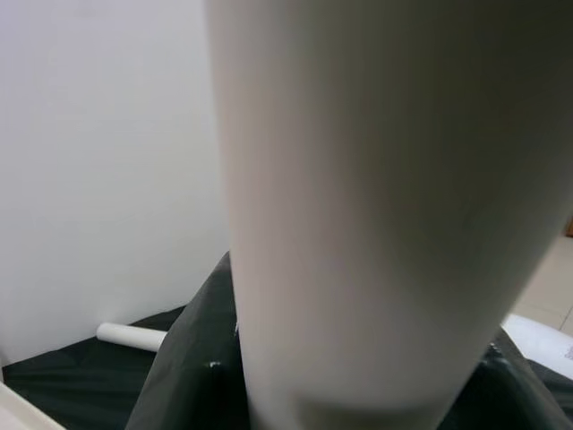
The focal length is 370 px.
Operator: Tell me the distance from the viewpoint to the point at <410, 250>. Answer in inches.
Robot: Estimated at 2.0 inches.
Operator: Report the depth value at the point at <466, 201>. Answer in inches.
Robot: 1.8 inches, roughly.
Operator: Report the depth value at the point at <263, 112>. Answer in inches.
Robot: Roughly 1.9 inches.
Operator: how far away is the point at <547, 217> from the point at <313, 311>
Answer in inches.
Robot: The distance is about 1.5 inches.
